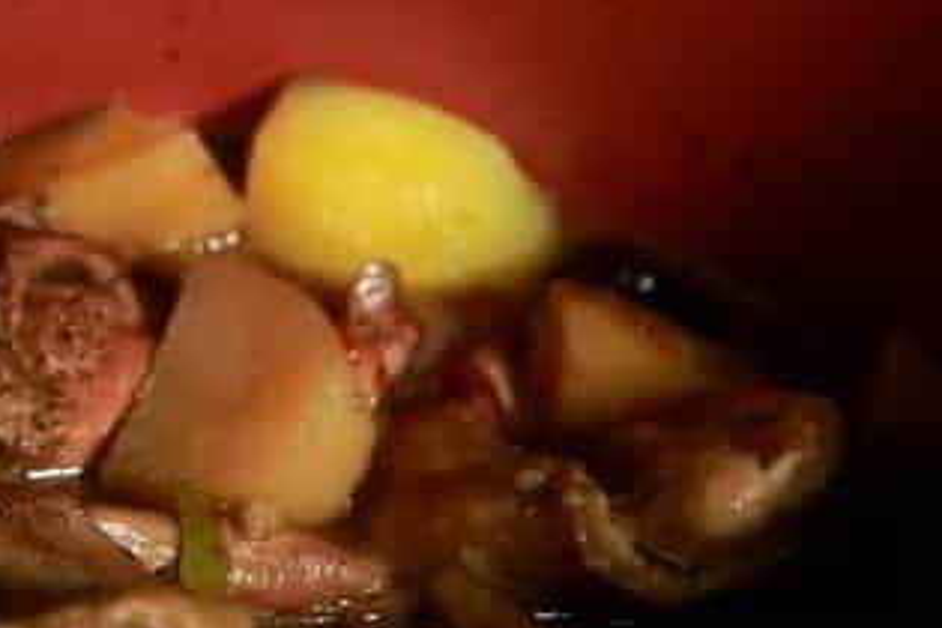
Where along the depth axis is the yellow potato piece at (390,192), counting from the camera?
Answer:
61.3cm from the camera.
